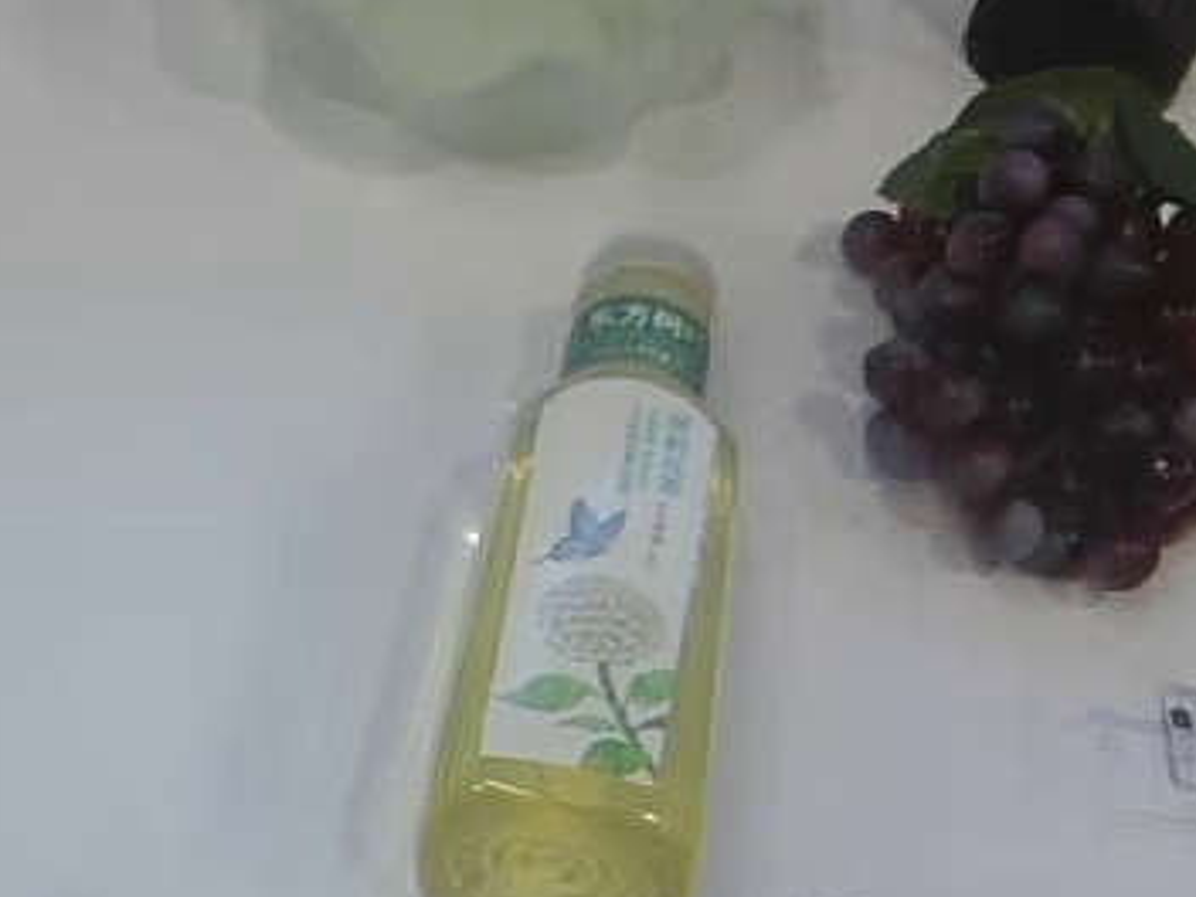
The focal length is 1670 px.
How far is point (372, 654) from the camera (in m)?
0.43
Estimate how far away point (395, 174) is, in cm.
55.3
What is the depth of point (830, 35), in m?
0.62
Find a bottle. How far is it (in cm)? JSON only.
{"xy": [569, 786], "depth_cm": 34.0}
